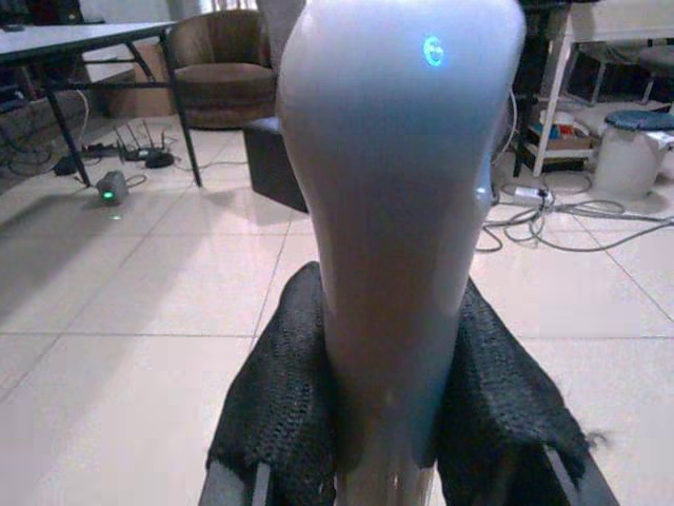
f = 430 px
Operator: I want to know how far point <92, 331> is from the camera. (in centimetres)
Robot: around 105.9 centimetres
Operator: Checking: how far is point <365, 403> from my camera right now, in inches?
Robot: around 2.4 inches
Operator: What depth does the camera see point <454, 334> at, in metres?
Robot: around 0.060 metres
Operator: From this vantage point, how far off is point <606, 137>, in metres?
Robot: around 1.502 metres
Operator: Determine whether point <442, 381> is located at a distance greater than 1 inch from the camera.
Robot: yes
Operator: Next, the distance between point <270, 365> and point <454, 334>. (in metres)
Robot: around 0.026 metres
